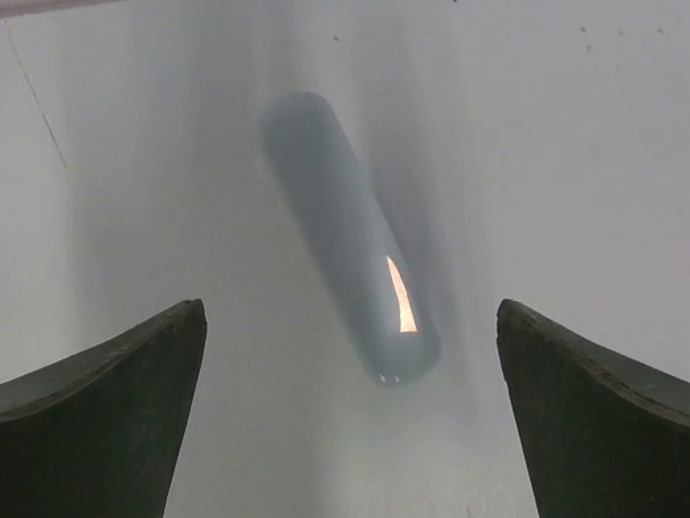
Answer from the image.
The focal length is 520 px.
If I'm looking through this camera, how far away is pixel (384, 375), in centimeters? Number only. 23.6
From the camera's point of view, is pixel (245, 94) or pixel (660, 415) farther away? pixel (245, 94)
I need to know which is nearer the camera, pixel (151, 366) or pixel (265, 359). pixel (151, 366)
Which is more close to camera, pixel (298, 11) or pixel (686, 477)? pixel (686, 477)
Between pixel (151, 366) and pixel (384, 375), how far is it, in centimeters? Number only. 14.0
